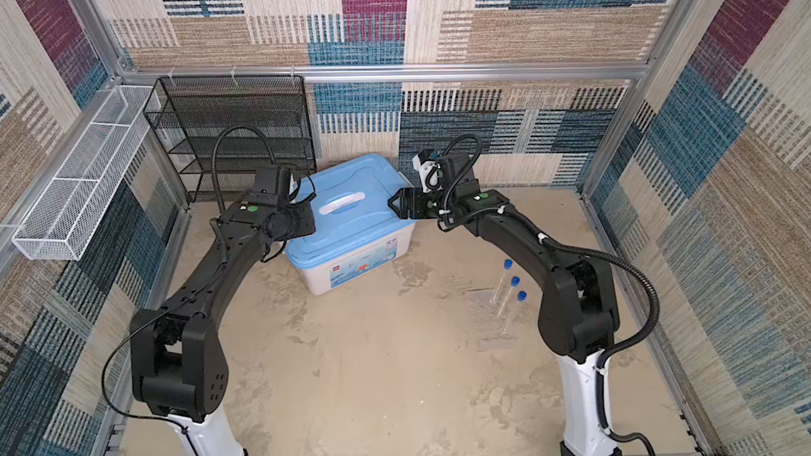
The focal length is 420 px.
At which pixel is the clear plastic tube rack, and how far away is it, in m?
(494, 320), 0.927 m
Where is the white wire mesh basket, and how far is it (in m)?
(66, 219), 0.718 m
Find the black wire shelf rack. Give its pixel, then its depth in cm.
(222, 130), 72.6 cm
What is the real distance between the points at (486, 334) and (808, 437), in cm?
51.6
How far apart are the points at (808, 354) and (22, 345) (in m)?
1.237
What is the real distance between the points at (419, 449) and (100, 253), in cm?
75.8
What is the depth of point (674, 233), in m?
0.930
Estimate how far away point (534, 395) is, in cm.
86.0
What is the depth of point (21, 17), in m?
0.699
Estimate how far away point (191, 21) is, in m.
0.883
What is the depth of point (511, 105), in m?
1.083
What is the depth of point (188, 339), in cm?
46.7
